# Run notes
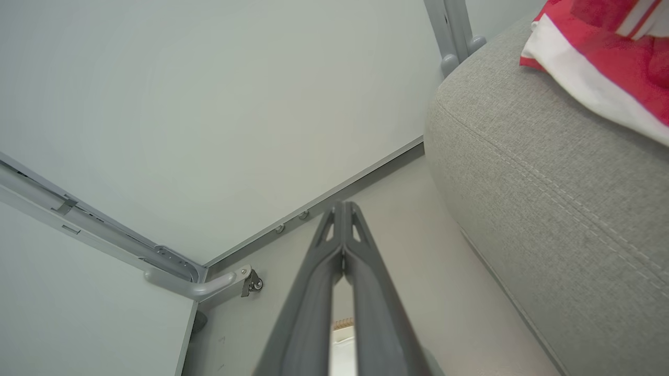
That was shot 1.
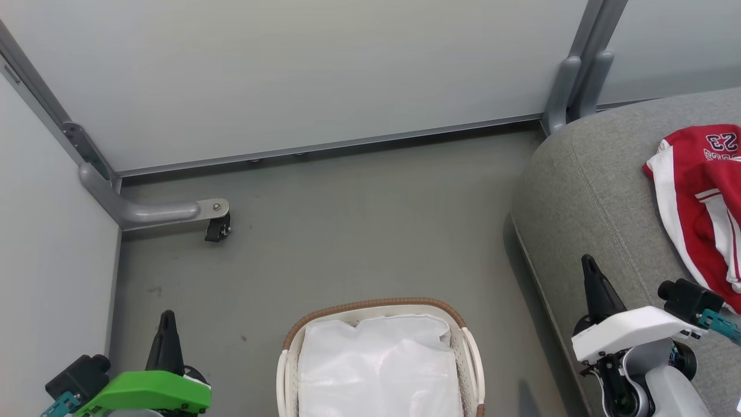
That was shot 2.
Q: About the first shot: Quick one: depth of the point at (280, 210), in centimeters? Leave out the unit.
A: 77.1
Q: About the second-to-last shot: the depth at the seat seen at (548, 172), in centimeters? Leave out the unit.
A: 19.0
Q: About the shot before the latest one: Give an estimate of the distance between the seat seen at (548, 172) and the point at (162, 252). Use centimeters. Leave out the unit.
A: 93.3
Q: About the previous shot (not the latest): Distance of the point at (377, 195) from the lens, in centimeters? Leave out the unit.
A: 74.2
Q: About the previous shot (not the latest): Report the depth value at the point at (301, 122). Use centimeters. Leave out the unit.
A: 61.0
